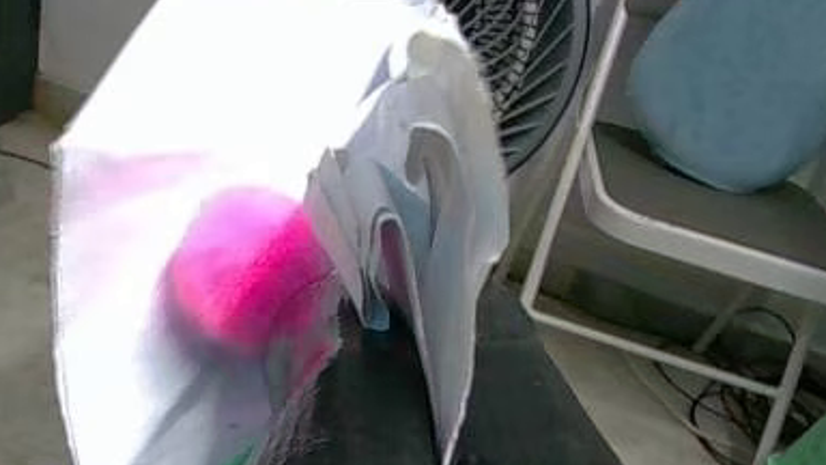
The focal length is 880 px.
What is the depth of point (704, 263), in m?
1.06
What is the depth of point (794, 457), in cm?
109.8
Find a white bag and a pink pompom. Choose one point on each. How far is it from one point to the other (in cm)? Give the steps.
White bag: pixel (330, 97), depth ≈ 12.6 cm
Pink pompom: pixel (248, 265), depth ≈ 11.2 cm
Gap in the image plane ≈ 2.6 cm
Depth gap = 12.6 - 11.2 = 1.4 cm
Straight-line distance = sqrt(gap in the image plane^2 + depth gap^2) = sqrt(2.6^2 + 1.4^2) = 3.0 cm
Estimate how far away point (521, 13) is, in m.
0.56
